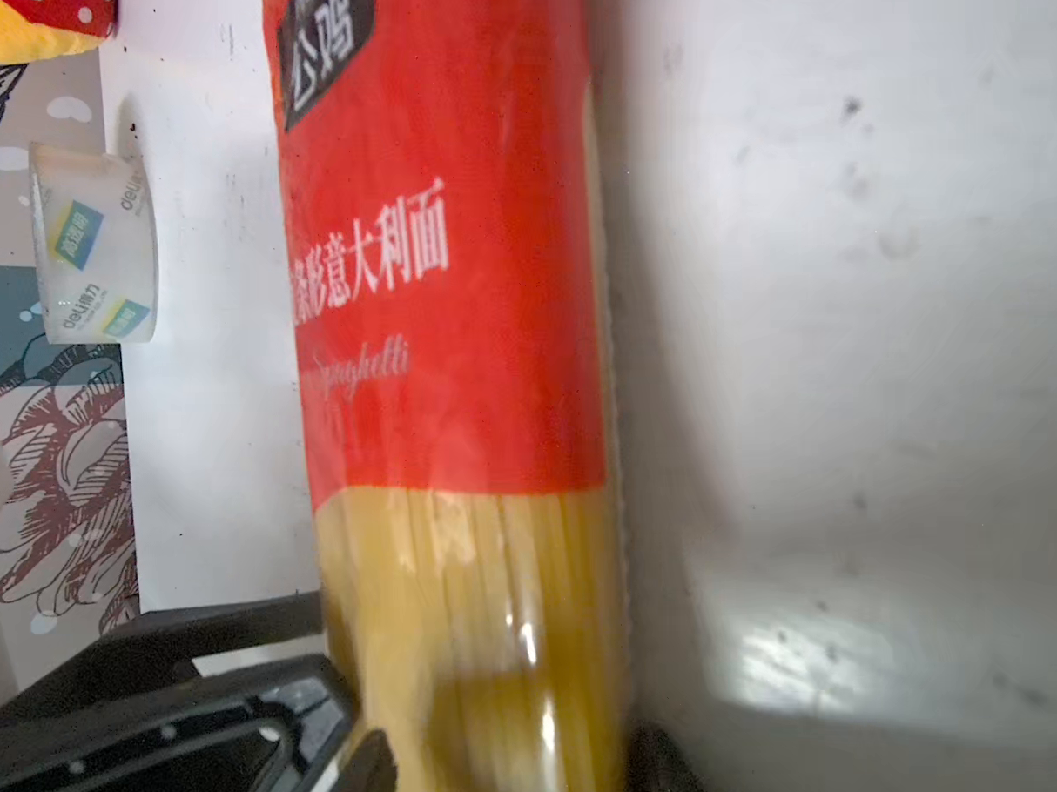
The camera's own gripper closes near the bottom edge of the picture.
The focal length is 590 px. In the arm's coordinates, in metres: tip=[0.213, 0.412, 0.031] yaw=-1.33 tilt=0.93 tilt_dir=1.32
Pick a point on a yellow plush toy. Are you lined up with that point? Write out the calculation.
Yellow plush toy: at (34, 10)
Where the gripper would land, going straight down: (510, 758)
Gap right in the image: about -0.345 m
Gap up in the image: about 0.240 m
Image right, in the arm's axes = (cos(yaw), sin(yaw)) = (cos(-1.33), sin(-1.33)) = (0.238, -0.971)
Image up, in the arm's axes = (-sin(yaw), cos(yaw)) = (0.971, 0.238)
Move = gap right * image right + gap up * image up = -0.345 * (0.238, -0.971) + 0.240 * (0.971, 0.238) = (0.151, 0.392) m
New position = tip + move = (0.213, 0.412) + (0.151, 0.392) = (0.364, 0.804) m
Length of the move = sqrt(0.151^2 + 0.392^2) = 0.420 m
Lined up (within 0.02 m)? 0.420 >= 0.02, so no
